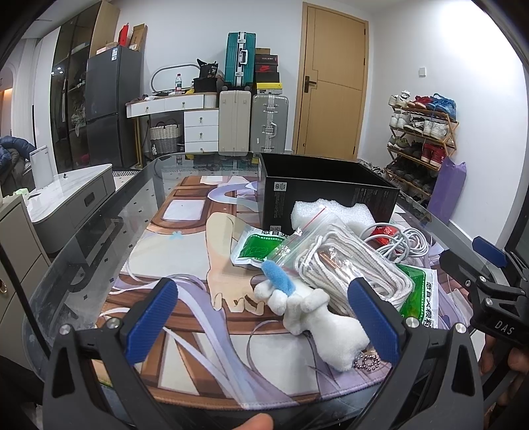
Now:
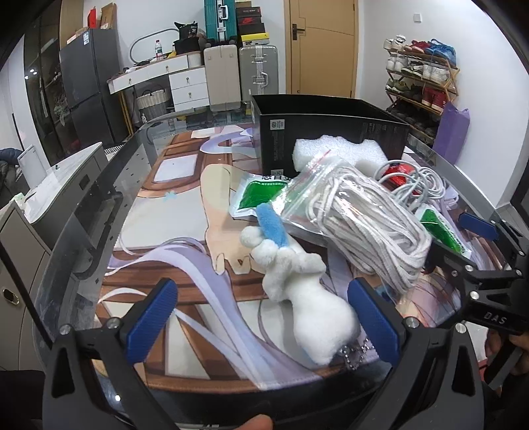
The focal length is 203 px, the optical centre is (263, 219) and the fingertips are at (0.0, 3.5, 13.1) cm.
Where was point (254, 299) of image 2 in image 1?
[245, 334]
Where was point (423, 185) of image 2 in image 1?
[405, 245]
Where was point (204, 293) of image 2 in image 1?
[202, 324]
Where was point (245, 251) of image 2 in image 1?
[240, 294]
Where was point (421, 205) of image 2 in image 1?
[402, 262]
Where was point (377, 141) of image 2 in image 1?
[367, 205]
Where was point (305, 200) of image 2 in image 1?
[294, 255]
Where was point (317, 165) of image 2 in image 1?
[311, 225]
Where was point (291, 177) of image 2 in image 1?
[287, 234]
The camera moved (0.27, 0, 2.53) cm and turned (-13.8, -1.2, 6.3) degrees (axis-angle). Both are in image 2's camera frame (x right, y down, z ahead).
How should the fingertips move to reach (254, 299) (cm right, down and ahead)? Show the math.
In image 1: (245, 334)
Lens distortion: too large to triangulate
Depth by eye ≈ 12.1 cm
Right of the camera ≈ -0.5 cm
Down from the camera ≈ 5.0 cm
From the fingertips = (right, down, depth) - fingertips = (-0.5, 5.0, 12.1) - (0.0, 3.5, 13.1) = (-0.5, 1.5, -1.0) cm
Would closing now pinch that exact spot? maybe
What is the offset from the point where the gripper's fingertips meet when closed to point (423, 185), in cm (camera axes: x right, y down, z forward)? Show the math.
In image 1: (405, 245)
Lens distortion: too large to triangulate
Depth by eye ≈ 14.6 cm
Right of the camera ≈ 15.2 cm
Down from the camera ≈ -3.3 cm
From the fingertips = (right, down, depth) - fingertips = (15.2, -3.3, 14.6) - (0.0, 3.5, 13.1) = (15.2, -6.8, 1.5) cm
Would closing now pinch that exact spot? no
